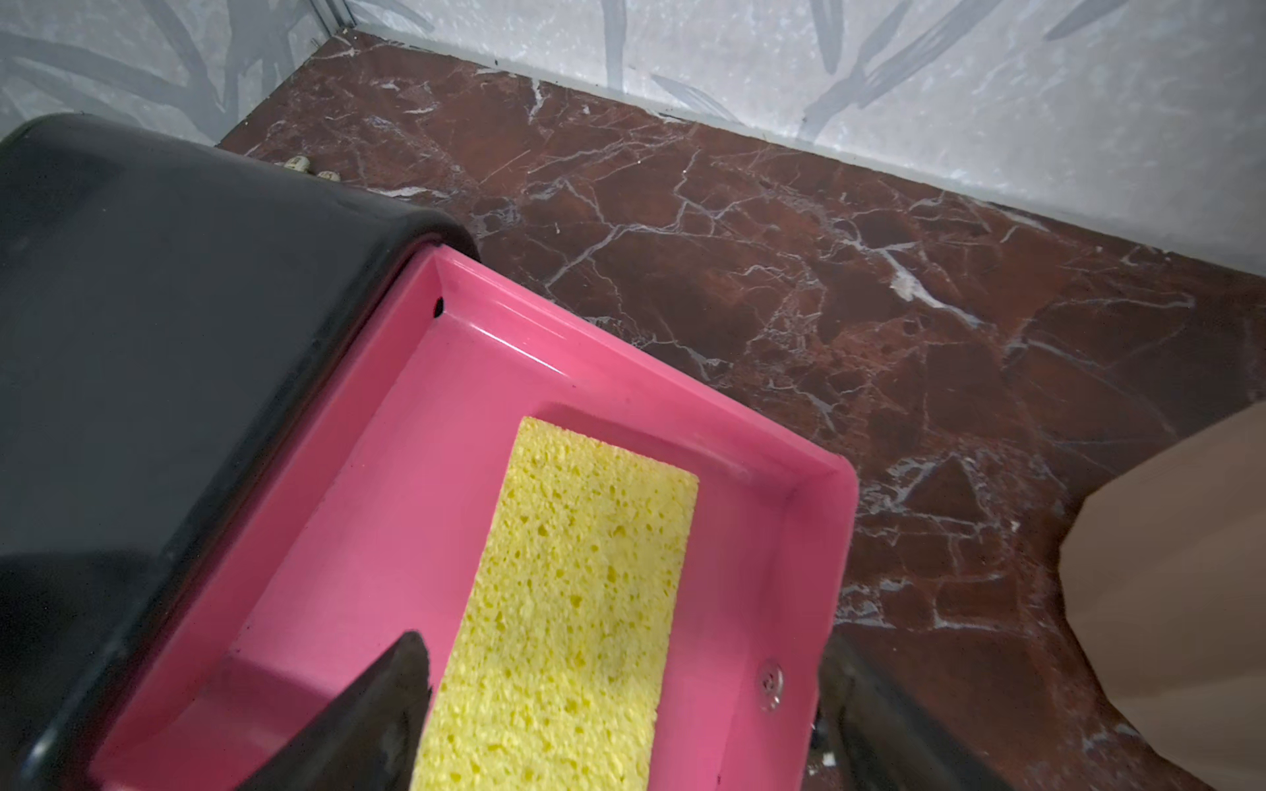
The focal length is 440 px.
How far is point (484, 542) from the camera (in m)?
0.17
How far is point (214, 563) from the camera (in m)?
0.12
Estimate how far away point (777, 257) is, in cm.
35.3
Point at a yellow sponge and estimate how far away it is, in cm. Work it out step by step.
Position in the image: (542, 715)
Edge pixels: (468, 603), (666, 655)
Size in pixels = √((666 - 468)² + (655 - 603)²) = 205 px
True size ≈ 7.3 cm
Distance from the camera = focal length × true size / size in pixels = 440 × 7.3 / 205 = 15.7 cm
